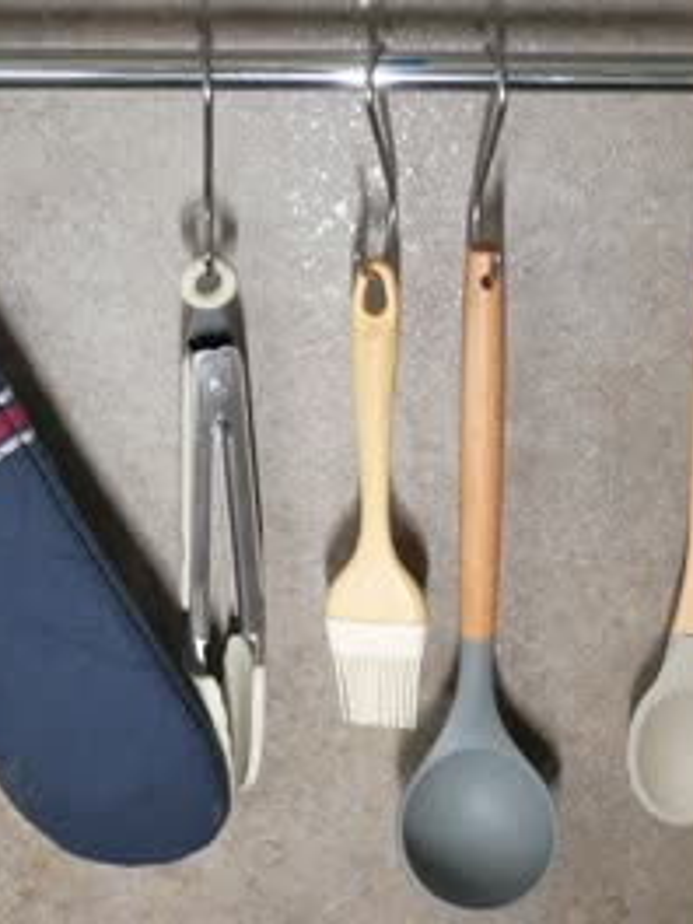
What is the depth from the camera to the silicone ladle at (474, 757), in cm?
76.8
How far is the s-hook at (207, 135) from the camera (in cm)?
64.5
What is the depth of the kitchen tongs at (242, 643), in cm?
69.8
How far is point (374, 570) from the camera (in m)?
0.71
